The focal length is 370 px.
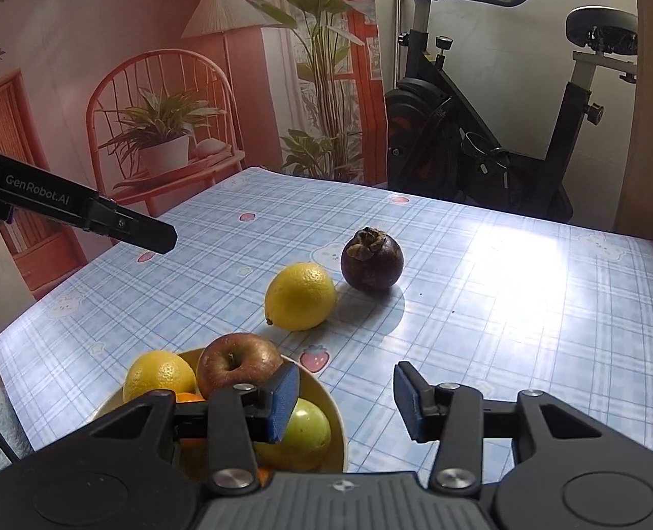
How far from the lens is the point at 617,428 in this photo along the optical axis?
0.19 m

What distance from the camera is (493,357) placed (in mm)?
276

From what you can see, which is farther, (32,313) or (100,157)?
(100,157)

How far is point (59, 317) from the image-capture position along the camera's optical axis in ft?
1.33

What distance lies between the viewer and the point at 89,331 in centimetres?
37.4

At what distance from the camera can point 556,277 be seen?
1.128 feet

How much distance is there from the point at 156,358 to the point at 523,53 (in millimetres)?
1387

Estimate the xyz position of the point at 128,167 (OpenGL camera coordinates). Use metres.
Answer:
(-0.526, 0.261, -0.888)

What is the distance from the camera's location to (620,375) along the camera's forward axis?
0.23 m

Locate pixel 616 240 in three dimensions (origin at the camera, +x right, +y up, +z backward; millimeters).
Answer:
(372, 35, -384)

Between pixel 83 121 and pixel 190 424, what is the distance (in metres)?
0.98

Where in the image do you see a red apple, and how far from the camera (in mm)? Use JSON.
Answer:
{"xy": [237, 363], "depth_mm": 235}

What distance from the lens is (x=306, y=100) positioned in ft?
3.49

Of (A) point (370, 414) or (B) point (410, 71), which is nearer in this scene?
(A) point (370, 414)

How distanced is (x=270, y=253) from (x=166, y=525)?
0.42 metres

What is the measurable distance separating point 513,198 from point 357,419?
37.52 inches

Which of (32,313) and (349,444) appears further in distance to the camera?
(32,313)

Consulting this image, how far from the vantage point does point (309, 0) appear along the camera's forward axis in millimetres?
913
